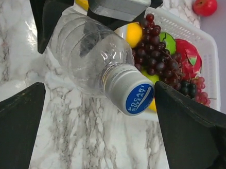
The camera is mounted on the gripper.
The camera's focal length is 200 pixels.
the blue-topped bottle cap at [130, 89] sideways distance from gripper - 2 cm to the right
